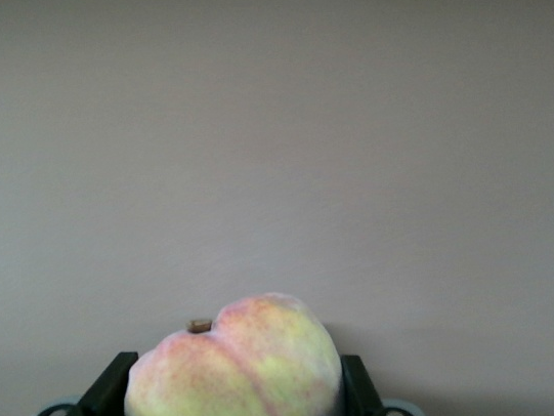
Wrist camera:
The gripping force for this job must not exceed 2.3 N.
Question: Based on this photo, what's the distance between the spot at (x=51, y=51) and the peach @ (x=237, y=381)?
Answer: about 0.302 meters

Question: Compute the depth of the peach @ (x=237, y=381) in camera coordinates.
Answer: about 0.103 meters

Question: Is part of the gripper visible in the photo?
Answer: Yes, it is.

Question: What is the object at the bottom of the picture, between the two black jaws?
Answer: A peach

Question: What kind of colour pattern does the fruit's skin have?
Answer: Mottled pink and yellow-green

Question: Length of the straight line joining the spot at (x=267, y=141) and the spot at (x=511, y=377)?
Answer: about 0.177 meters

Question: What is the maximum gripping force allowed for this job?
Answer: 2.3 N

